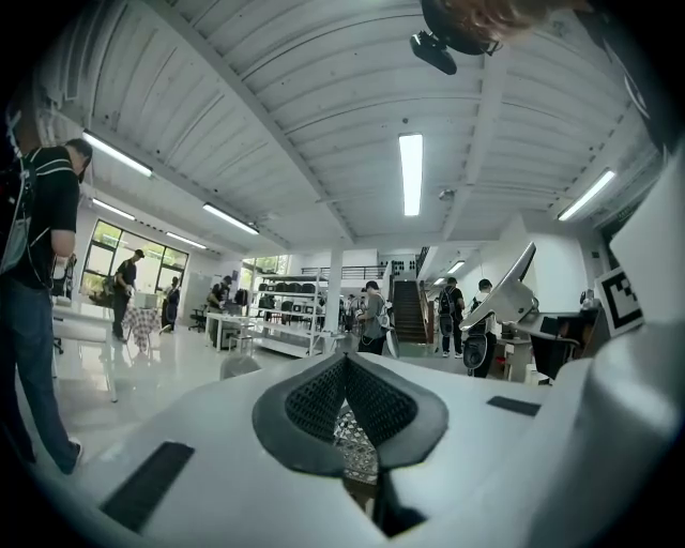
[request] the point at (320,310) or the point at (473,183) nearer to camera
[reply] the point at (473,183)
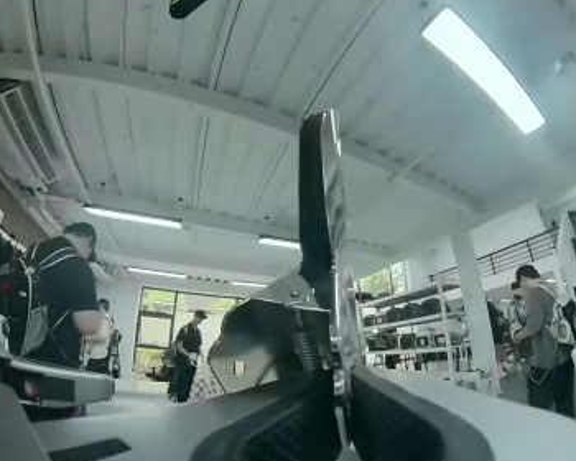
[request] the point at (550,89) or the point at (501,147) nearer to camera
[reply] the point at (550,89)
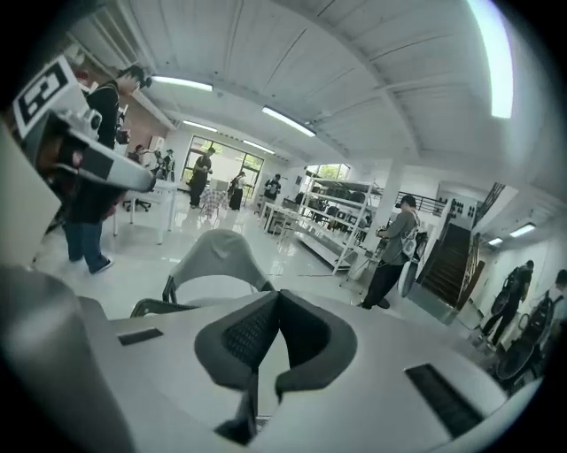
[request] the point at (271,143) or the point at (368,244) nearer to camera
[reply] the point at (368,244)
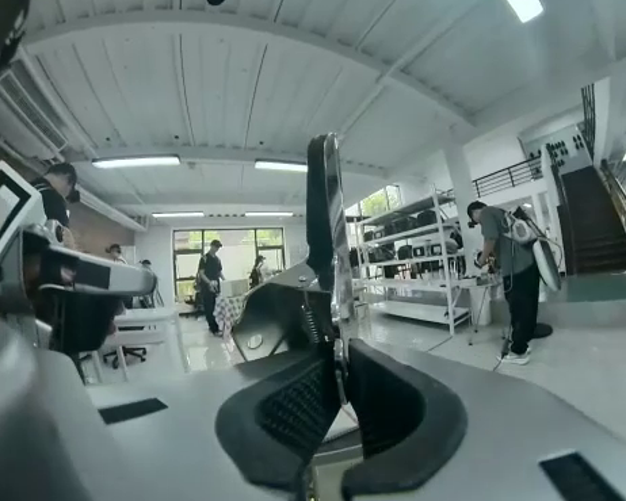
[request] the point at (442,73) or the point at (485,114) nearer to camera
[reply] the point at (442,73)
